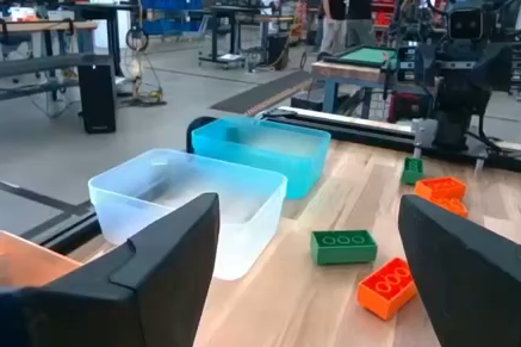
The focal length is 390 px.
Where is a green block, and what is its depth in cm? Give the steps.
Location: (339, 246)
Opposite edges: (311, 247), (376, 247)
Size in pixels = 376 - 311 = 65 px
Physical size ≈ 6.6 cm
Distance from the camera = focal length · physical size / size in pixels = 390 · 6.6 / 65 = 39.6 cm
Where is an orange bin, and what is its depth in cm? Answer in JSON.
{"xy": [386, 287], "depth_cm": 33.8}
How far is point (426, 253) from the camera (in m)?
0.093
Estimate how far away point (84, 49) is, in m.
3.341
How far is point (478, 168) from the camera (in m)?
0.655
